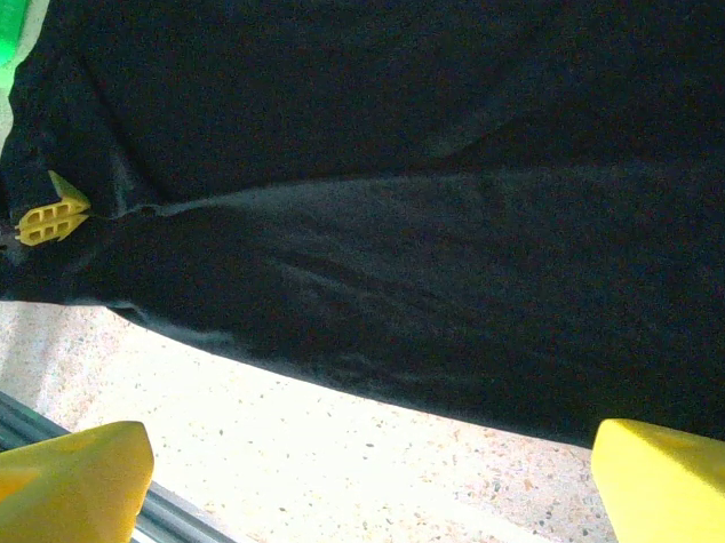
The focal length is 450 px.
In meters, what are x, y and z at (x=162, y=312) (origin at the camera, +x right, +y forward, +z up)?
(-0.163, 0.365, -0.034)

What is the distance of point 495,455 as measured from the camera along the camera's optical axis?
0.25 metres

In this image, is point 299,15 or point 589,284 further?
point 299,15

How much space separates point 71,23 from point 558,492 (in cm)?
58.3

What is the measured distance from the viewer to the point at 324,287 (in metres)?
0.30

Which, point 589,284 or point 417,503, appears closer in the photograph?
point 589,284

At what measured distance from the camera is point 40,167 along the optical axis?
37.2cm

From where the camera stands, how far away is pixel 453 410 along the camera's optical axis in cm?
25.8

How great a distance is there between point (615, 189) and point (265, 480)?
0.29 meters

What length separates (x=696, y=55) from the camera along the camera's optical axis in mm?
220

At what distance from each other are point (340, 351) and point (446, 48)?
0.665 feet

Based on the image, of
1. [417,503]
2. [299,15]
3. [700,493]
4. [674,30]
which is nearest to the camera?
[700,493]

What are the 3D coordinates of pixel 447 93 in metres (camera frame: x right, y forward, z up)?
(0.052, 0.275, 0.109)

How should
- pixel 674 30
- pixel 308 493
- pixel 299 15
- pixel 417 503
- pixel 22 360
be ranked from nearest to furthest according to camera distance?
pixel 674 30 → pixel 417 503 → pixel 308 493 → pixel 299 15 → pixel 22 360

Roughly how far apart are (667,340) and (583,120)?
12.1 cm

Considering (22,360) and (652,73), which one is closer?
(652,73)

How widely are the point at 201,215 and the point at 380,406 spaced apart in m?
0.20

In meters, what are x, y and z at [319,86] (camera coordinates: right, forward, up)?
(-0.030, 0.316, 0.130)

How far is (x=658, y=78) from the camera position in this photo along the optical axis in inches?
8.92

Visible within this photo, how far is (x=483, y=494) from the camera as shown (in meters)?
0.25

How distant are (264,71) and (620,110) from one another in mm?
243

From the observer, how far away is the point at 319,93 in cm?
31.5

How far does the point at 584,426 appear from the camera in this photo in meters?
0.23
